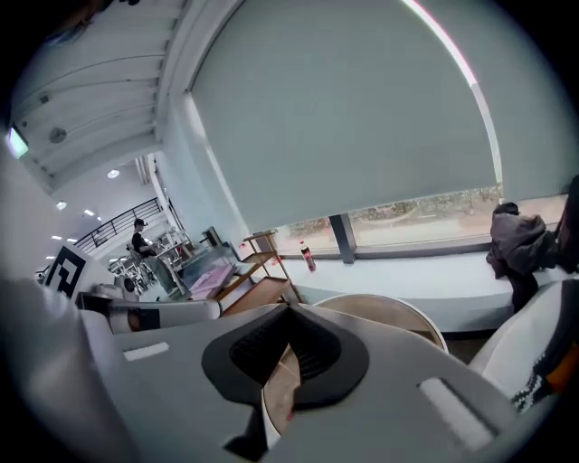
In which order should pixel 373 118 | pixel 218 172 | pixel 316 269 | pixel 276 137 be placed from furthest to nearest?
1. pixel 218 172
2. pixel 316 269
3. pixel 276 137
4. pixel 373 118

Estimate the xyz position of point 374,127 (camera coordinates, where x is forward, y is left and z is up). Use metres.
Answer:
(0.416, -0.346, 0.438)

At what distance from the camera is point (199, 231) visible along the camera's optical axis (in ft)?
6.286

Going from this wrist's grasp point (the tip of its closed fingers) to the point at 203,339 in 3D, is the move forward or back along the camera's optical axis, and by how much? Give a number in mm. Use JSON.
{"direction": "back", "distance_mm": 55}

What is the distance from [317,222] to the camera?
1034 millimetres

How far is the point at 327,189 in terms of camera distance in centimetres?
67.8

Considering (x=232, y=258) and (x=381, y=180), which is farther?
(x=232, y=258)

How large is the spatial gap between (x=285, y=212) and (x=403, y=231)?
76.4cm

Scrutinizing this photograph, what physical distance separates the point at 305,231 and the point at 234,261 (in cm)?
72.0

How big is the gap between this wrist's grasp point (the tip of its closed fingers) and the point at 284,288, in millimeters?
760

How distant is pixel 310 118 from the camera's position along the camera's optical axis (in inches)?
21.32

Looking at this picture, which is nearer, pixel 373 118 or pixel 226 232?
pixel 373 118

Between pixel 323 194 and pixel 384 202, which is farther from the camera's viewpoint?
pixel 323 194

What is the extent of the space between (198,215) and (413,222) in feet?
6.910

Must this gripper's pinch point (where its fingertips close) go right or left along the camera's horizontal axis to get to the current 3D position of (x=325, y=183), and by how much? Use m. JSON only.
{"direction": "right", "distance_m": 0.191}

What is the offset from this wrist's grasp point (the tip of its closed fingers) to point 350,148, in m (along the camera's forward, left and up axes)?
(0.412, -0.277, 0.436)

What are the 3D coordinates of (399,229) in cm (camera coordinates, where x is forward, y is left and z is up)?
(69.6, -66.1, 3.5)

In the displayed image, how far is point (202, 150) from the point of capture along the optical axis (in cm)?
104.2

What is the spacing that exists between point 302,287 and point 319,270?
0.558ft

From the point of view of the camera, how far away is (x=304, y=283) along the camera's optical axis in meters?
0.875

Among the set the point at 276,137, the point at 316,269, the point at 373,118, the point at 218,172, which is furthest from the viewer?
the point at 218,172

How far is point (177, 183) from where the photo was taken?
1595 millimetres

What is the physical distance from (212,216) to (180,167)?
80.4 centimetres

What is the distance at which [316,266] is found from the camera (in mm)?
959

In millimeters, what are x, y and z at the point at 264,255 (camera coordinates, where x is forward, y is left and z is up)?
(854, 158, -130)

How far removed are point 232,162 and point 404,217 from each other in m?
1.293

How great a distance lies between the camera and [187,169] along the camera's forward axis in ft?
3.802
